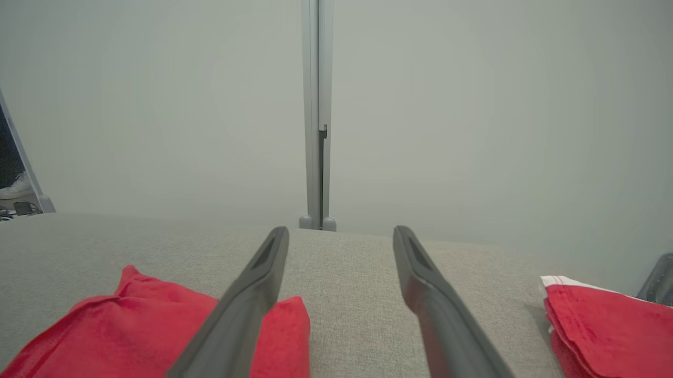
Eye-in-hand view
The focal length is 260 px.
The spot at x=534, y=224 sits 66.0 centimeters from the camera.
The range from the camera to the spot at x=500, y=166 is 62.1 centimeters.
Looking through the camera, the spot at x=345, y=79 is about 60.5 centimeters away.
Measured from the camera, the spot at x=276, y=185 is 73.6 centimeters away.
Seen from the camera, the spot at x=532, y=122 lies at a depth of 57.3 centimeters.
Compared with the spot at x=103, y=339, the spot at x=143, y=211 is farther from the lens by 66.5 centimeters.
Going straight from the spot at x=500, y=166 to the spot at x=532, y=122 covers 11.4 centimeters.
